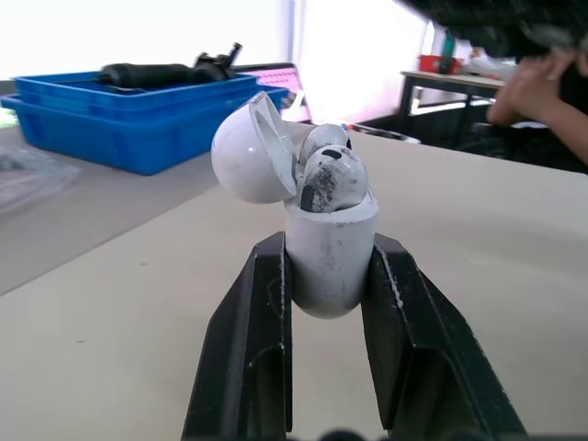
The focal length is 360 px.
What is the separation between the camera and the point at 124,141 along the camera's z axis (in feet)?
1.212

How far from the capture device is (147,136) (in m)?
0.369

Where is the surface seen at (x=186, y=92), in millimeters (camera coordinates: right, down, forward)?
(-127, -149, 421)

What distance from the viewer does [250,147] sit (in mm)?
66

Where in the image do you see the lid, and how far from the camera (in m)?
(248,151), 0.066 m

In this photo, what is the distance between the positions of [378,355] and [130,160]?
0.373 metres

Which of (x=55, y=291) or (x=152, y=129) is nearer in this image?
(x=55, y=291)

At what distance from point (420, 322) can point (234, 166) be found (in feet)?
0.141

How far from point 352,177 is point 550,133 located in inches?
41.23

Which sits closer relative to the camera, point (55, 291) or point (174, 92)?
point (55, 291)

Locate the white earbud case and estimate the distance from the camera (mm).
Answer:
(332, 261), 73 mm

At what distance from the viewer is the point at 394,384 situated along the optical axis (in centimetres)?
6.4

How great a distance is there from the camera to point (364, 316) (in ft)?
0.280

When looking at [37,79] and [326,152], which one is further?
[37,79]

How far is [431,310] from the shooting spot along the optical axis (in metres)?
0.065

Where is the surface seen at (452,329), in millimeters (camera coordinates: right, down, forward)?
(27, 19, 62)

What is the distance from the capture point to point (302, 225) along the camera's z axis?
0.071 meters

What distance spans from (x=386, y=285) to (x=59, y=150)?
0.471m

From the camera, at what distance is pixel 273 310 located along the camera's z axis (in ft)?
0.209
